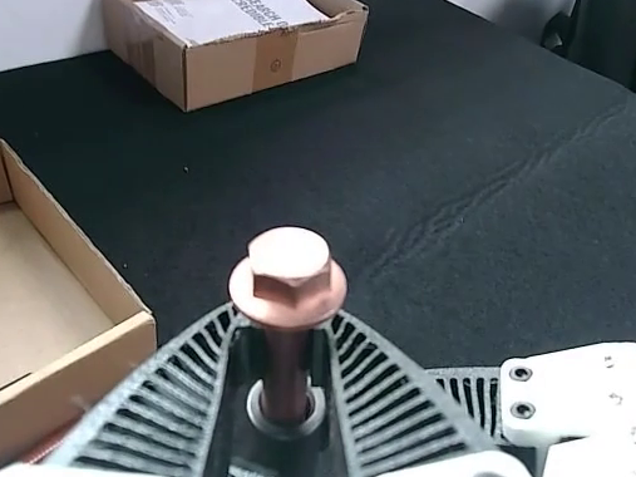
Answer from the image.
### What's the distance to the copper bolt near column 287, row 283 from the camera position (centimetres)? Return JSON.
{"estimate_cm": 10.7}

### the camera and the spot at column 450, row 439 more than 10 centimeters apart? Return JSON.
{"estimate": false}

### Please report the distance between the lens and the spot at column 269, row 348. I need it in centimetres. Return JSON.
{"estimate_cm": 11.6}

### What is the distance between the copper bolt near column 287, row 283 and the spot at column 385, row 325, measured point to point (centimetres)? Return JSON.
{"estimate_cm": 22.3}

